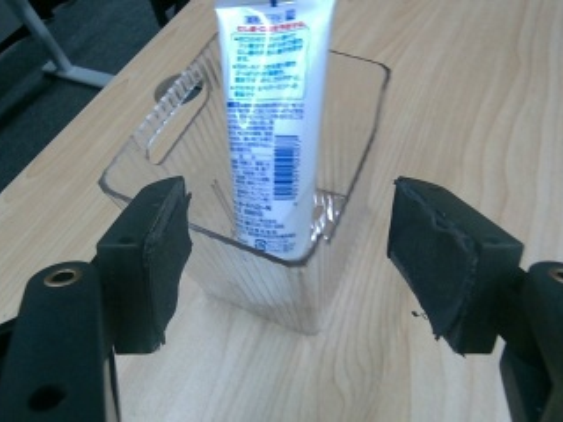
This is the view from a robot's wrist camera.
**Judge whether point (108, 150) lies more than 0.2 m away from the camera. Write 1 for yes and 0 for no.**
1

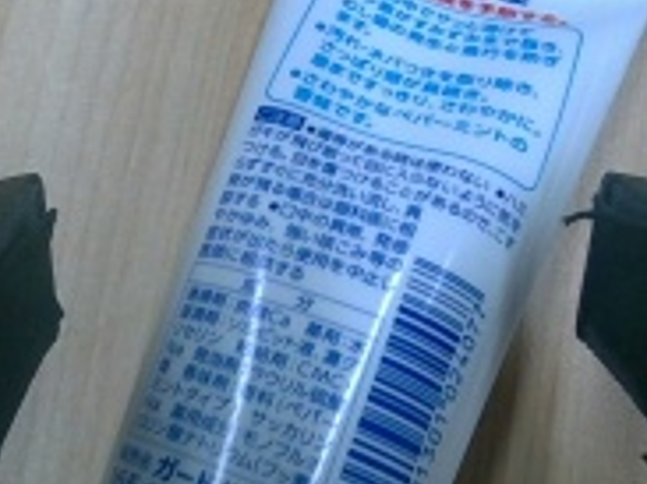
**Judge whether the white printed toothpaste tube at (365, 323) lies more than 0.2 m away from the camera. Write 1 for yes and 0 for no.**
0

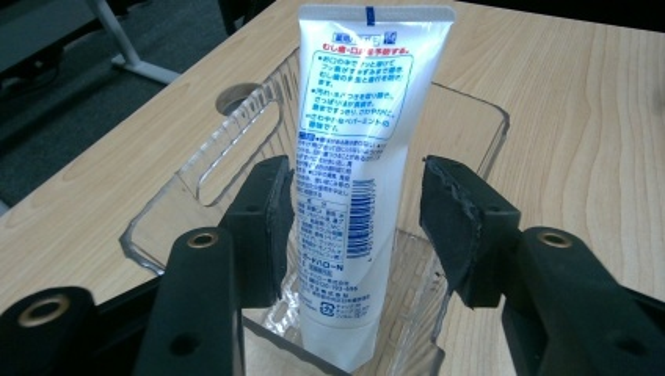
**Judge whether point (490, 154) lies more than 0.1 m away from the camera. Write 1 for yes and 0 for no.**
1

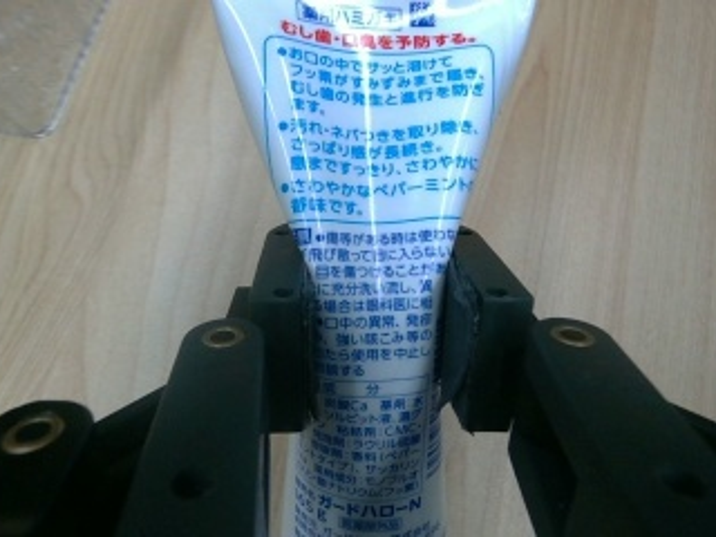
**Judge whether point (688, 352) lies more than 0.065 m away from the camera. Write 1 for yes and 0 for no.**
1

